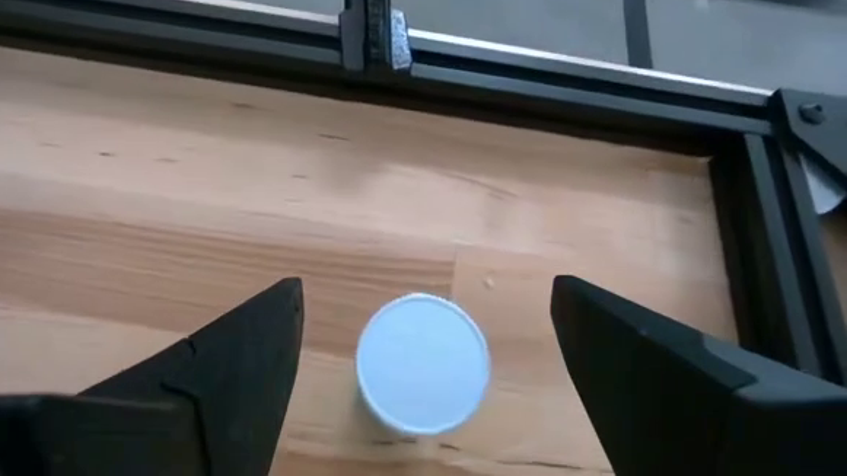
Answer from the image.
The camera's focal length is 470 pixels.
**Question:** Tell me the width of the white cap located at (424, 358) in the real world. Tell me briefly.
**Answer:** The white cap located at (424, 358) measures 2.5 cm across.

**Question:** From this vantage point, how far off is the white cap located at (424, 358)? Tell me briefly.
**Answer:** The depth of the white cap located at (424, 358) is 9.0 cm.

